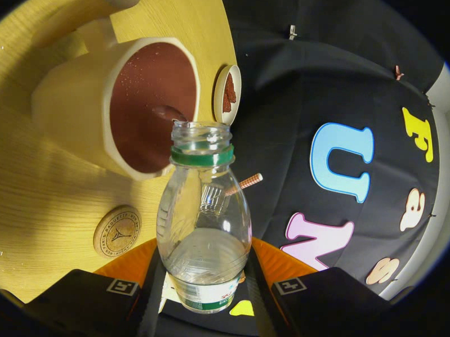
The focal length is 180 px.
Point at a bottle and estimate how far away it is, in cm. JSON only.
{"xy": [203, 215], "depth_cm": 9.1}
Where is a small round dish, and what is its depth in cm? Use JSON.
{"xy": [220, 83], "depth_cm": 40.8}
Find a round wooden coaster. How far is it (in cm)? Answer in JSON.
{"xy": [120, 224], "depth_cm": 20.5}
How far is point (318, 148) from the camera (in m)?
0.582
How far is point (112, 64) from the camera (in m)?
0.045
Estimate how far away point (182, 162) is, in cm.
8.9
